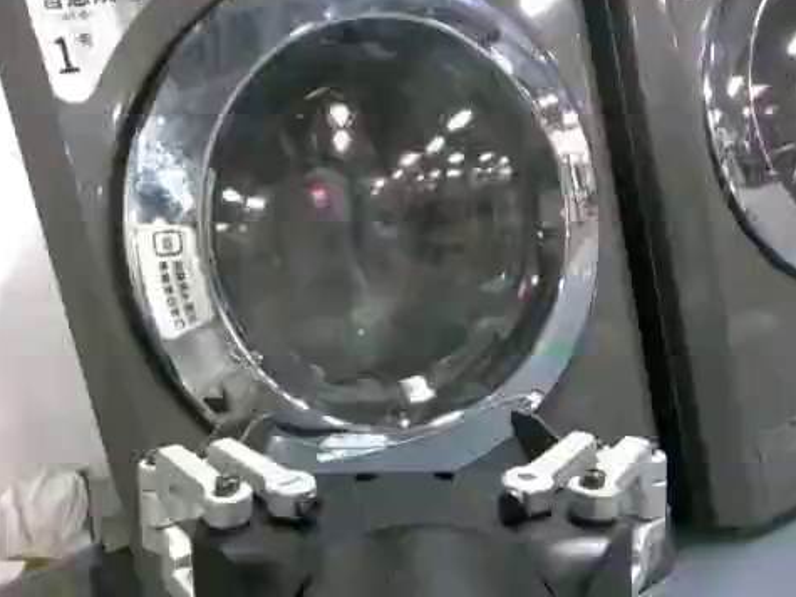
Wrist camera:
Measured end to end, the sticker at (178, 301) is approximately 4.0 in.
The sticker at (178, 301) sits 20.8 in from the camera.
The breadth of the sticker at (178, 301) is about 1.9 in.
